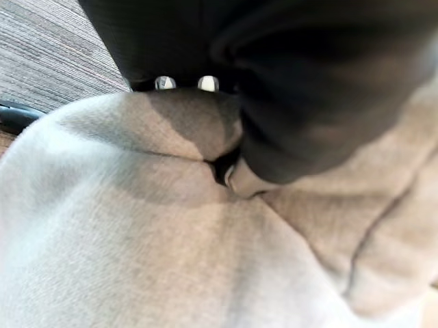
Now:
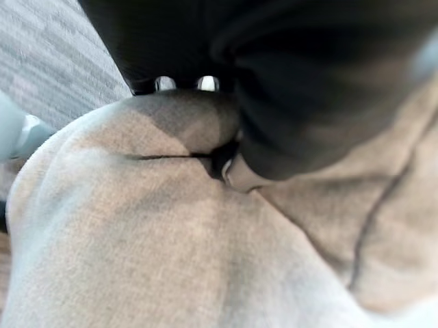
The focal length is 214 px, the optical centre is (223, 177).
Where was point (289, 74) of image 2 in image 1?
on the gripper
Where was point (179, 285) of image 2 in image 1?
moved
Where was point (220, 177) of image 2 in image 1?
moved
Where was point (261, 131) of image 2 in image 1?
on the gripper
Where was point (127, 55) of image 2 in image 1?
on the gripper
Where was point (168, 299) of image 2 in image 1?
moved
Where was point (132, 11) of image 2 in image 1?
on the gripper
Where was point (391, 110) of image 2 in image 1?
on the gripper
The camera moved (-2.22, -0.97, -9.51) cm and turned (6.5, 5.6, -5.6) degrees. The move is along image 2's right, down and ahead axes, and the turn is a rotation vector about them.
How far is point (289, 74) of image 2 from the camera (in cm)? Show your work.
In image 1: it moves with the camera, so can't triangulate
Depth by eye ≈ 4.9 cm
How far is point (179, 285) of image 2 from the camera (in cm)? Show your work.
In image 1: it moved, so can't triangulate
Depth by eye ≈ 7.9 cm
